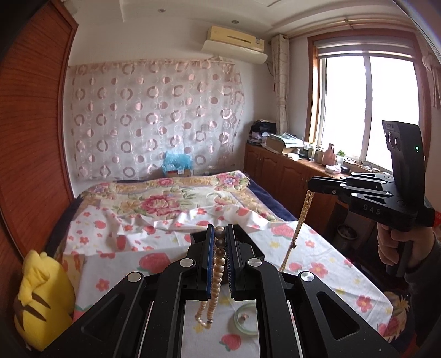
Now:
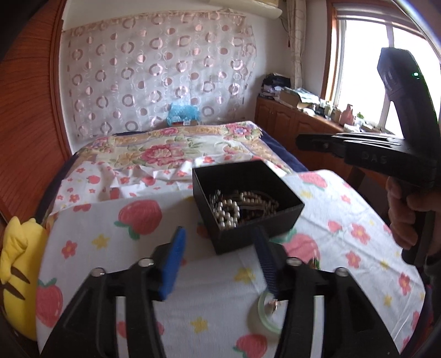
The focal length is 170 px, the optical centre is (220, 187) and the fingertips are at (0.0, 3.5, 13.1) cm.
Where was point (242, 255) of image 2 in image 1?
[224, 288]
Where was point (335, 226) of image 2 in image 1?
[296, 266]
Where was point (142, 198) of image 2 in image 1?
[154, 251]
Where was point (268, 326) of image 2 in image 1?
[241, 330]
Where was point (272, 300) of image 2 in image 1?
[242, 314]
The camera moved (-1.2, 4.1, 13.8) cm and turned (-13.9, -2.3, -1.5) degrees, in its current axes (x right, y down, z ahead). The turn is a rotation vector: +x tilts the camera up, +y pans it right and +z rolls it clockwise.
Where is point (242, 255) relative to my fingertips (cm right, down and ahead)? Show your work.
Same point in image 1: (224, 288)
Lens distortion: too large to triangulate
Depth by eye ≈ 21.1 cm
Right of the camera ≈ 2.9 cm
Down from the camera ≈ 9.0 cm
From the fingertips = (right, down, depth) − fingertips = (2.9, 9.0, 21.1) − (0.0, 3.5, 13.1) = (2.9, 5.5, 8.0) cm
Would the fingertips close on that exact spot? no
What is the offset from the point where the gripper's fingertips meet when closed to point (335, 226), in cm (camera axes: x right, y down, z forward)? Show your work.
Same point in image 1: (296, 266)
Lens distortion: too large to triangulate
Depth by eye ≈ 25.5 cm
Right of the camera ≈ 21.3 cm
Down from the camera ≈ 7.2 cm
From the fingertips = (right, down, depth) − fingertips = (21.3, 7.2, 25.5) − (0.0, 3.5, 13.1) = (21.3, 3.7, 12.4) cm
Would the fingertips close on that exact spot? no
